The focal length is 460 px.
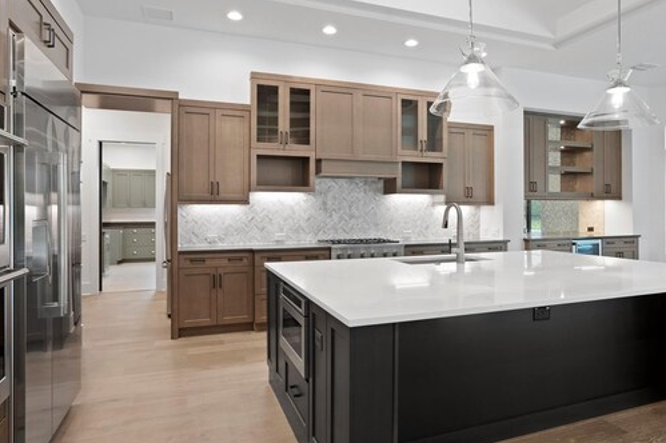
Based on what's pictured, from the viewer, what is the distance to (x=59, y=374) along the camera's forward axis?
2563 mm

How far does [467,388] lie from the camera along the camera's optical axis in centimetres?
237

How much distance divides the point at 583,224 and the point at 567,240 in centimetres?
118

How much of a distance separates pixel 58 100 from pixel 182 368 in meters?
2.22

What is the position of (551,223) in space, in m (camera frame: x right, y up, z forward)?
(3.21, -0.03, 6.51)

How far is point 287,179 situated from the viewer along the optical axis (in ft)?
16.9

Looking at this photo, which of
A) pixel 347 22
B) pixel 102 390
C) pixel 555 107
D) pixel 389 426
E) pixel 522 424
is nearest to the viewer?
pixel 389 426

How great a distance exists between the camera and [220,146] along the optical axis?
4745 millimetres

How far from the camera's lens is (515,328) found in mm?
2464

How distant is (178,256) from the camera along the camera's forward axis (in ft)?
14.8

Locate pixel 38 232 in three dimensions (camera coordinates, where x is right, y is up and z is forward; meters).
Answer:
(-1.36, -0.05, 2.19)

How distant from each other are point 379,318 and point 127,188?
899cm

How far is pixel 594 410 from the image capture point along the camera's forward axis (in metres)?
2.66

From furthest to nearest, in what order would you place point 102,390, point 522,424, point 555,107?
1. point 555,107
2. point 102,390
3. point 522,424

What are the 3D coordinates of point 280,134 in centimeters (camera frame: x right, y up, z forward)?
(-54, 92, 482)

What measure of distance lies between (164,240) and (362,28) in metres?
4.01

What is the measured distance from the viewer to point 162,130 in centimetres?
717

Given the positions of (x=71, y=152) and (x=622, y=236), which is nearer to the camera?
(x=71, y=152)

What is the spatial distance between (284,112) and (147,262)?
623 centimetres

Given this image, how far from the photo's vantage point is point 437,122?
17.6 feet

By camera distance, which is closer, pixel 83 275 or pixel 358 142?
pixel 358 142

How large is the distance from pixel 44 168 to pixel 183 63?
296 centimetres
